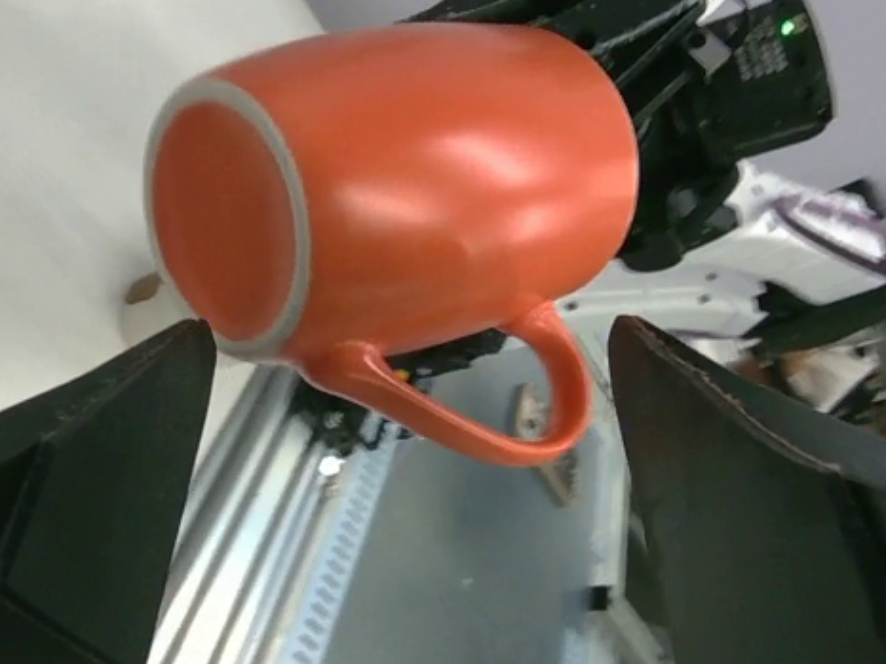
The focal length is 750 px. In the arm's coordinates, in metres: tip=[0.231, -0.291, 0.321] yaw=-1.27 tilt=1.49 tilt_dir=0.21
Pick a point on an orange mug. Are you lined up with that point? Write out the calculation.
Orange mug: pixel (365, 196)
Where the gripper would land if lowered vertically: (399, 339)
Error right in the image ~ -0.026 m
Error up in the image ~ 0.015 m
Image right, in the arm's axes = (cos(yaw), sin(yaw)) = (cos(-1.27), sin(-1.27)) = (0.296, -0.955)
Image up, in the arm's axes = (-sin(yaw), cos(yaw)) = (0.955, 0.296)
Move = error right * image right + error up * image up = -0.026 * (0.296, -0.955) + 0.015 * (0.955, 0.296) = (0.007, 0.029) m
Target = tip + move = (0.231, -0.291) + (0.007, 0.029) = (0.238, -0.262) m
Length of the move = sqrt(0.007**2 + 0.029**2) = 0.030 m
Lined up (within 0.02 m)? 0.030 >= 0.02, so no
